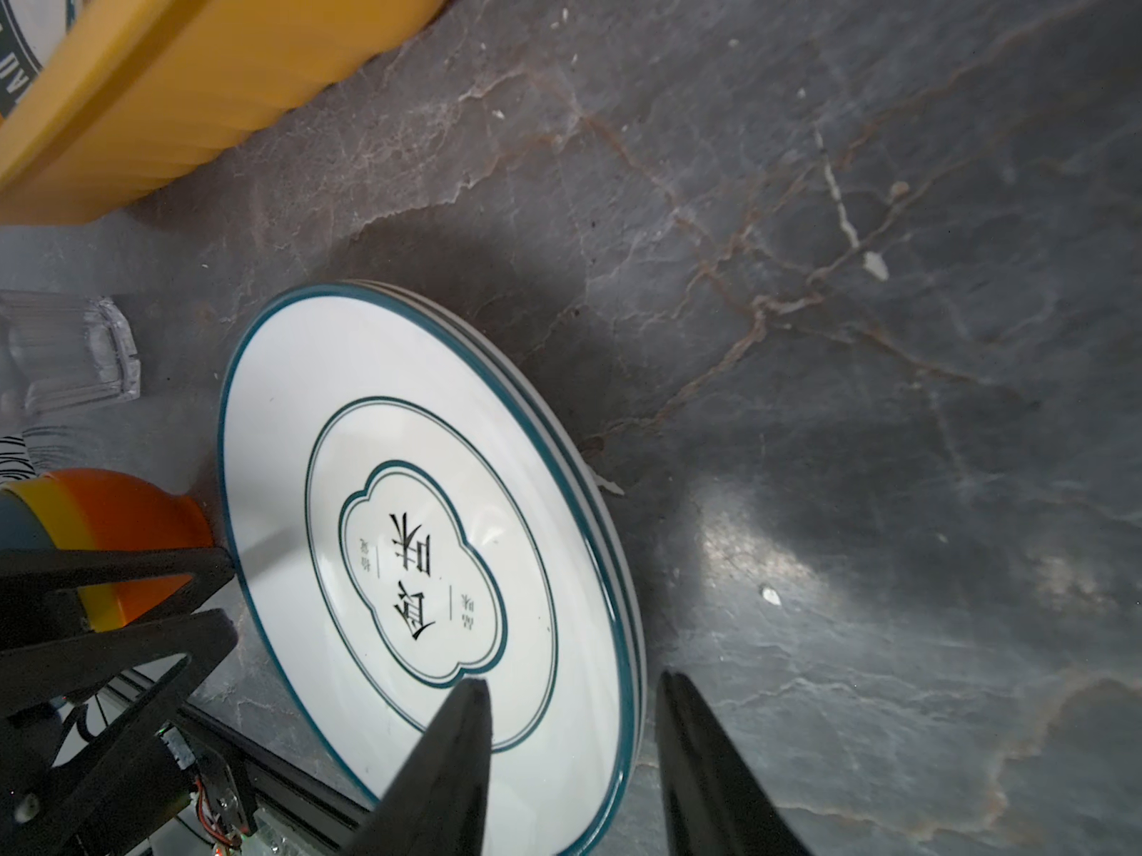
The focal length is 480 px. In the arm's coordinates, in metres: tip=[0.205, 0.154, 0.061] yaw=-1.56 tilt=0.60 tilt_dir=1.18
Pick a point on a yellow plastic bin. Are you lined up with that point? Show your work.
Yellow plastic bin: pixel (165, 78)
Spot straight below the gripper: (617, 630)
Gap right in the image ≈ -0.114 m
Gap up in the image ≈ 0.121 m
Image right, in the arm's axes = (cos(yaw), sin(yaw)) = (cos(-1.56), sin(-1.56)) = (0.011, -1.000)
Image up, in the arm's axes = (-sin(yaw), cos(yaw)) = (1.000, 0.011)
Move = gap right × image right + gap up × image up = -0.114 × (0.011, -1.000) + 0.121 × (1.000, 0.011) = (0.120, 0.115) m
New position = tip + move = (0.205, 0.154) + (0.120, 0.115) = (0.325, 0.269) m
Distance to move = √(0.120² + 0.115²) = 0.166 m
Lined up (within 0.02 m)? 0.166 ≥ 0.02, so no
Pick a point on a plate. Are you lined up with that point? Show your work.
Plate: pixel (426, 542)
Spot straight below the gripper: (617, 630)
Gap right in the image ≈ -0.083 m
Gap up in the image ≈ -0.008 m (measured in the arm's xy plane; from this camera angle, the point appears above the landing spot)
Image right, in the arm's axes = (cos(yaw), sin(yaw)) = (cos(-1.56), sin(-1.56)) = (0.011, -1.000)
Image up, in the arm's axes = (-sin(yaw), cos(yaw)) = (1.000, 0.011)
Move = gap right × image right + gap up × image up = -0.083 × (0.011, -1.000) + (-0.008) × (1.000, 0.011) = (-0.009, 0.083) m
New position = tip + move = (0.205, 0.154) + (-0.009, 0.083) = (0.196, 0.237) m
Distance to move = √((-0.009)² + 0.083²) = 0.083 m
Lined up (within 0.02 m)? 0.083 ≥ 0.02, so no
